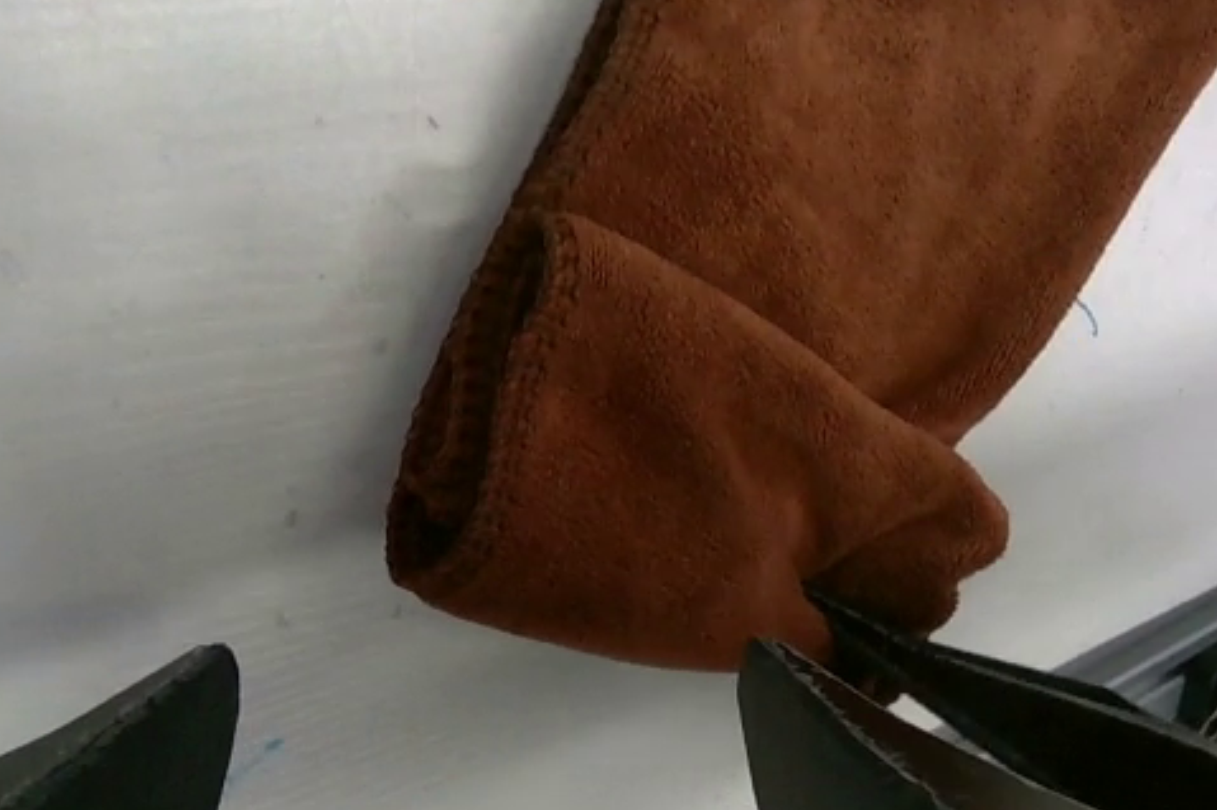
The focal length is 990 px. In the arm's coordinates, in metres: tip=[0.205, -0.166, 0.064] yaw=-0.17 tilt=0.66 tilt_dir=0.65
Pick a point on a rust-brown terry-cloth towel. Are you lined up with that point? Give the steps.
Rust-brown terry-cloth towel: pixel (870, 110)
Going straight down, the gripper lands at: (396, 551)
Gap right in the image: about 0.108 m
Gap up in the image: about 0.075 m
Image right, in the arm's axes = (cos(yaw), sin(yaw)) = (cos(-0.17), sin(-0.17)) = (0.986, -0.169)
Image up, in the arm's axes = (-sin(yaw), cos(yaw)) = (0.169, 0.986)
Move = gap right * image right + gap up * image up = 0.108 * (0.986, -0.169) + 0.075 * (0.169, 0.986) = (0.119, 0.056) m
Goal = tip + move = (0.205, -0.166) + (0.119, 0.056) = (0.324, -0.110) m
Length of the move = sqrt(0.119^2 + 0.056^2) = 0.132 m
Lined up (within 0.02 m)? 0.132 >= 0.02, so no
